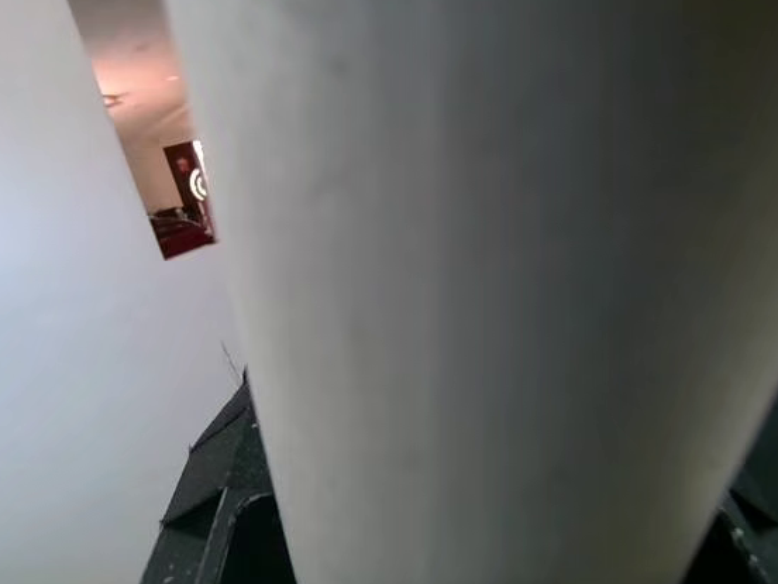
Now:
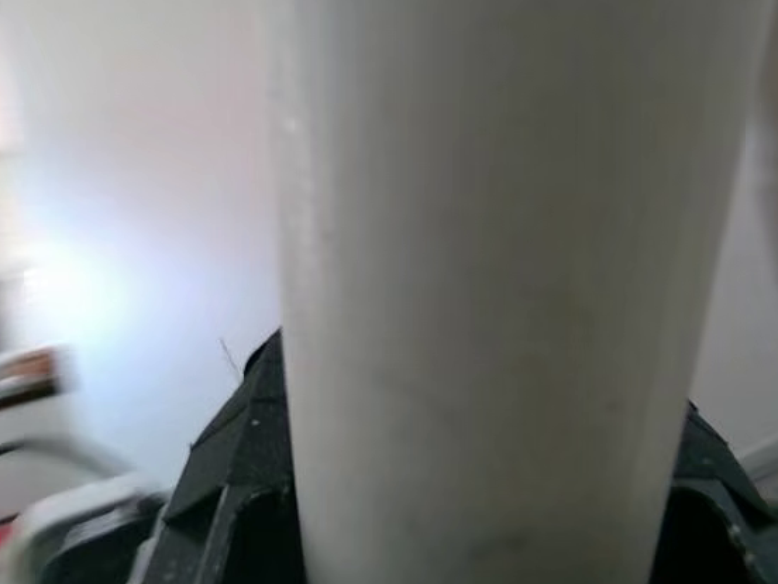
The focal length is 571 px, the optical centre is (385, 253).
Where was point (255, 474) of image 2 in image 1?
on the gripper
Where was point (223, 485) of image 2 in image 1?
on the gripper
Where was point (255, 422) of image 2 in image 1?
on the gripper
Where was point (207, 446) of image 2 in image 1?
on the gripper
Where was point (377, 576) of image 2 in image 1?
out of view
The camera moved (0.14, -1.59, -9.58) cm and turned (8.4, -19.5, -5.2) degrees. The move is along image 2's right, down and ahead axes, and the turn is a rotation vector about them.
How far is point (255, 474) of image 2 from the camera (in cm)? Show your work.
Same point in image 1: it moves with the camera, so can't triangulate
Depth by eye ≈ 6.0 cm
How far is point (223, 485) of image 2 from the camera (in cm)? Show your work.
Same point in image 1: it moves with the camera, so can't triangulate
Depth by eye ≈ 6.0 cm
